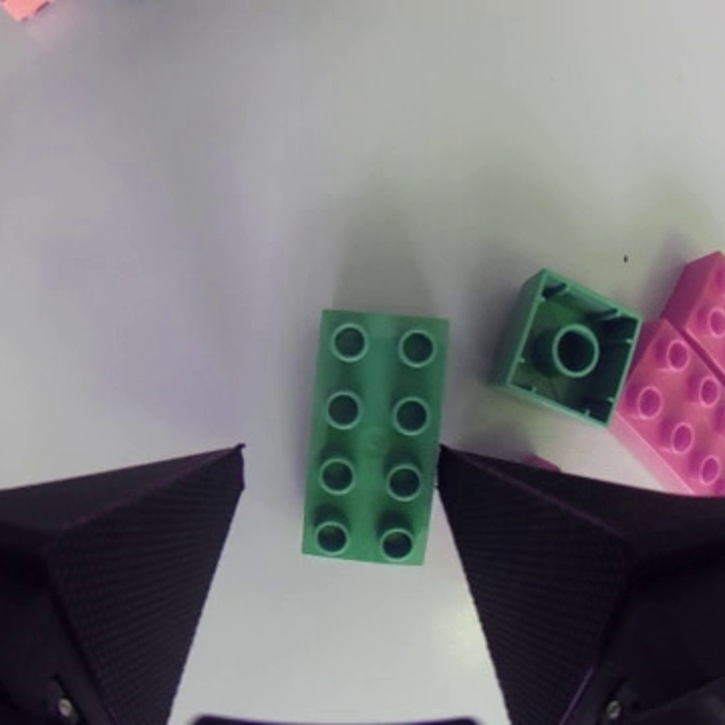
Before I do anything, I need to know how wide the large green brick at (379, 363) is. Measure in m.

0.031 metres

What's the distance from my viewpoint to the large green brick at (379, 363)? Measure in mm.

109 millimetres

